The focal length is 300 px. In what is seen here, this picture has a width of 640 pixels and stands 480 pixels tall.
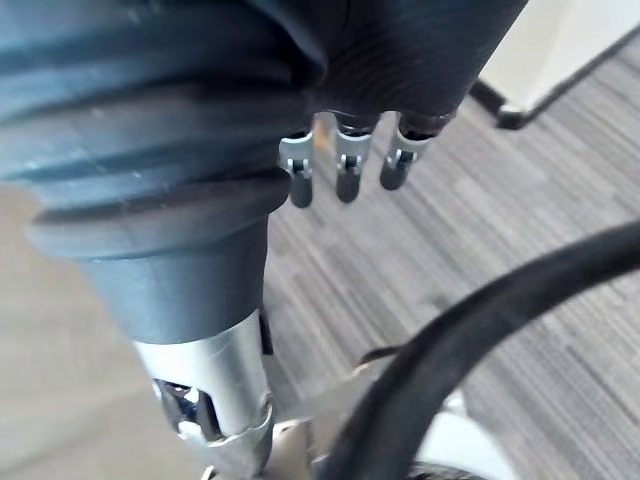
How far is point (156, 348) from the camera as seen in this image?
0.076 meters

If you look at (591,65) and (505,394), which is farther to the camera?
(591,65)

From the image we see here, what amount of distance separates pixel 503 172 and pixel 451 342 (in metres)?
0.739

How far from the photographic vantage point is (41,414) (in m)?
0.256

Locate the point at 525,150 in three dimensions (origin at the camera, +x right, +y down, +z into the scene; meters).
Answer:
(0.464, -0.222, 0.651)

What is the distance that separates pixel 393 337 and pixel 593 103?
67.2 cm

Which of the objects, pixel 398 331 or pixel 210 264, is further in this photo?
pixel 398 331

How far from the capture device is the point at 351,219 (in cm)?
69.4

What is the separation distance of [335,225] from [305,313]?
0.212m

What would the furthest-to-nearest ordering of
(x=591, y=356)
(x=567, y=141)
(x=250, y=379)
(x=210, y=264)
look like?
(x=567, y=141), (x=591, y=356), (x=250, y=379), (x=210, y=264)

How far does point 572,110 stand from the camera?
2.135 feet

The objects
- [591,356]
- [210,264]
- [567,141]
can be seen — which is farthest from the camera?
[567,141]

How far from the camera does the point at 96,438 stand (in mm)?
275

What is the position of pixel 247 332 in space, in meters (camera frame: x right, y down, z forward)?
(-0.018, 0.022, 0.083)

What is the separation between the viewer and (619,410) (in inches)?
19.41

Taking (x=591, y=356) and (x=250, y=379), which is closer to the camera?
(x=250, y=379)

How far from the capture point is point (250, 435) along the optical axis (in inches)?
3.99

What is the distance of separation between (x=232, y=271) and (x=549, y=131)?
2.736 ft

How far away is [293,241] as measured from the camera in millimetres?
711

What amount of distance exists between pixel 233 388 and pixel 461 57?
0.337ft

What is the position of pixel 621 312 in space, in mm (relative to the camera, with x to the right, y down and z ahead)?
(555, 107, 530)

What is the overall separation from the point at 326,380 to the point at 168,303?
59.7cm

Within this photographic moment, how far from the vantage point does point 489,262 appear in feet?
1.983
